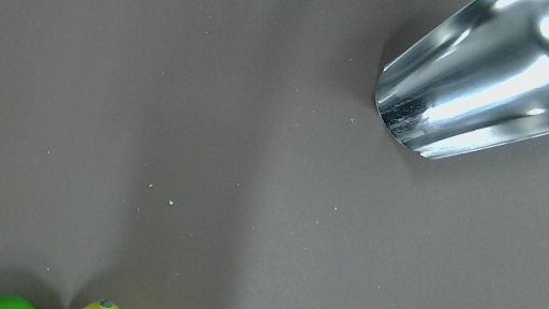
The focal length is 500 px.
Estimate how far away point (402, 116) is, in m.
0.34
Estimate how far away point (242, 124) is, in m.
0.36
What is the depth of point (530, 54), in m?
0.32
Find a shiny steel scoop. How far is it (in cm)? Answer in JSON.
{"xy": [484, 83], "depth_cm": 32.5}
